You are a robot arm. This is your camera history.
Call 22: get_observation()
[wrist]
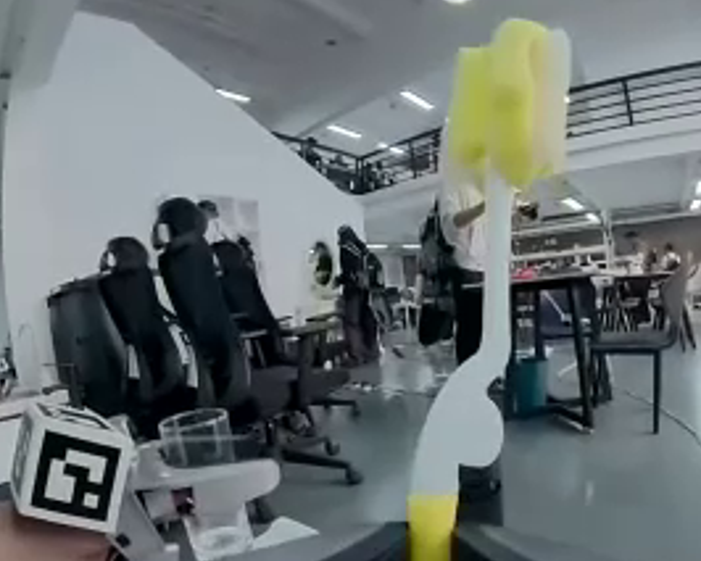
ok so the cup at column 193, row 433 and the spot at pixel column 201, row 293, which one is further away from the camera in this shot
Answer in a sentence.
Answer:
The spot at pixel column 201, row 293 is farther.
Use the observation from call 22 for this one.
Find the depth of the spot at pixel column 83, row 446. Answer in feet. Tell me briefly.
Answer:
Approximately 0.7 ft.
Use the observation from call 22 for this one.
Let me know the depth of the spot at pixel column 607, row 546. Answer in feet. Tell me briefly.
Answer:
2.5 ft, roughly.
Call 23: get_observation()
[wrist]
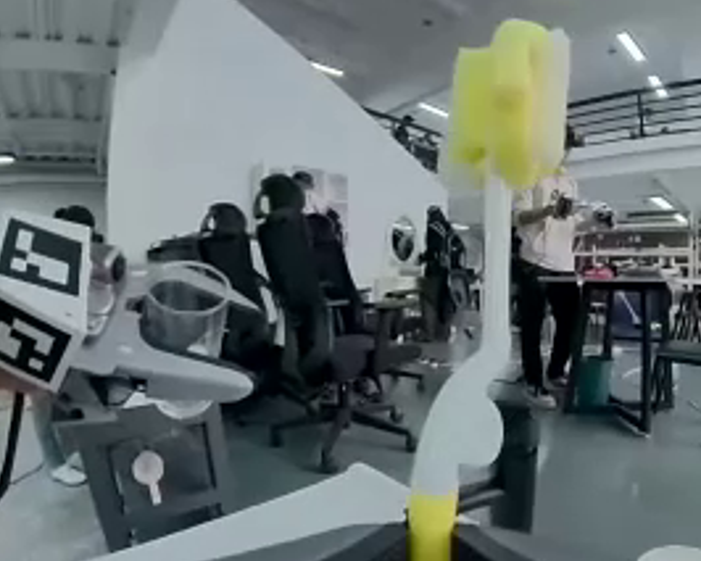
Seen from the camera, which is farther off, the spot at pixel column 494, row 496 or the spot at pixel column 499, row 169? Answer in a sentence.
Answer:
The spot at pixel column 494, row 496 is the farther one.
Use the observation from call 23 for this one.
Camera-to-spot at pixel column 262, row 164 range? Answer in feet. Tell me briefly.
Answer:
Somewhere near 12.3 ft.
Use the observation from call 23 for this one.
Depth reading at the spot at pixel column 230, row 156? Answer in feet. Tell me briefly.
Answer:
Somewhere near 11.8 ft.
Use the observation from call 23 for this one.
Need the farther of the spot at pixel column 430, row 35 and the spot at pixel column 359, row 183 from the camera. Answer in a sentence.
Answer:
I'd go with the spot at pixel column 430, row 35.
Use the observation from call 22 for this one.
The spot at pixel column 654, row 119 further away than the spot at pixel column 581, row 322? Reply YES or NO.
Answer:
YES.
